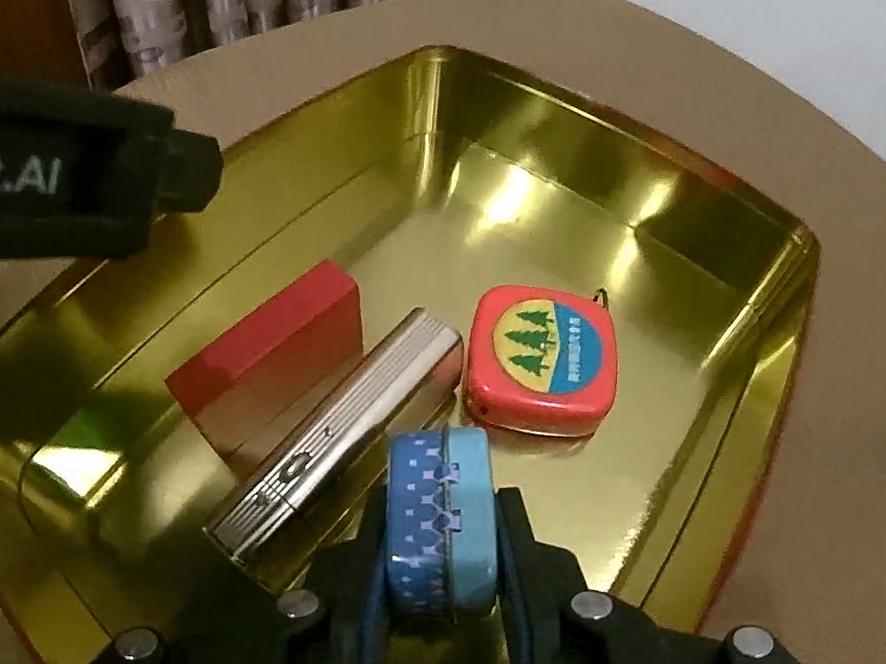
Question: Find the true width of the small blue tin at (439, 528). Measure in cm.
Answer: Maybe 2.1 cm.

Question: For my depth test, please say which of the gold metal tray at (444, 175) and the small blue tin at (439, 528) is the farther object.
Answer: The gold metal tray, by depth.

